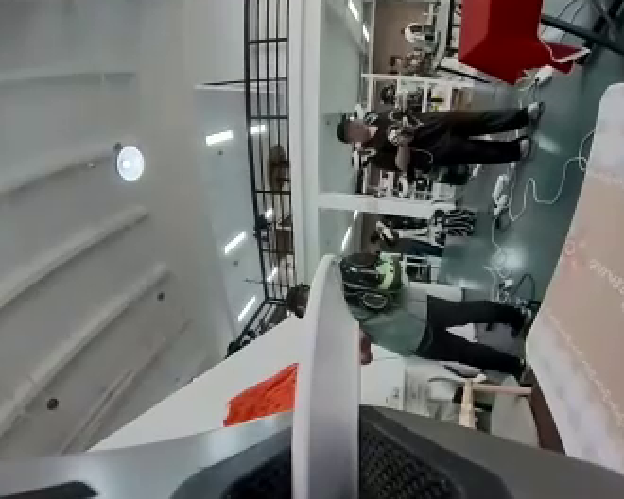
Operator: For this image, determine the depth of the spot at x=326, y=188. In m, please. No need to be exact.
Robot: 5.24m or so.
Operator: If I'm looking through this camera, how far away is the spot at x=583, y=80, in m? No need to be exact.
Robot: The depth is 1.07m.
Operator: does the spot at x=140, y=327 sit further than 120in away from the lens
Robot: Yes.
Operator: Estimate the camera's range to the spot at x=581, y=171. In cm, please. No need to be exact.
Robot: Somewhere near 114cm.
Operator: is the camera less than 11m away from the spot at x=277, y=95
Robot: Yes.
